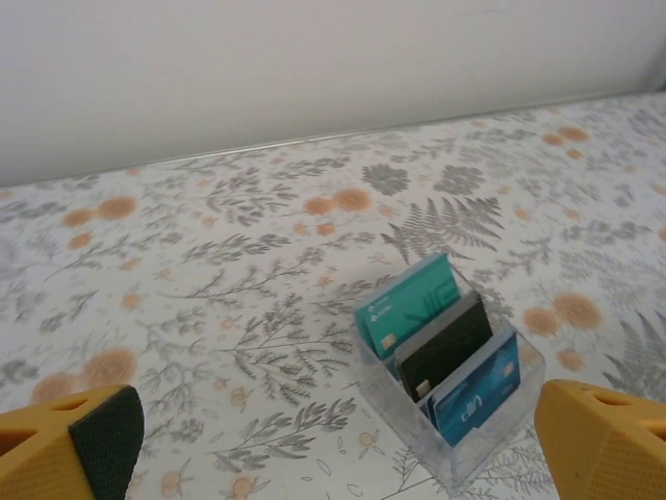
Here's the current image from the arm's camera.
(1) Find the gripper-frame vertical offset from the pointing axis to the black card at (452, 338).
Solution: down: 4.3 inches
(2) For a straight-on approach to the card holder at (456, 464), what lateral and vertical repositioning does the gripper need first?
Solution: right: 3.0 inches / down: 6.1 inches
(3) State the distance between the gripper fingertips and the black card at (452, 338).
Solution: 8.5 inches
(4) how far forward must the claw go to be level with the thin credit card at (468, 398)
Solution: 5.5 inches
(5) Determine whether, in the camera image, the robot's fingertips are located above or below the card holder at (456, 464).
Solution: above
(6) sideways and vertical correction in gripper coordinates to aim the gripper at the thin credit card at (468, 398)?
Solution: right: 3.6 inches / down: 5.4 inches
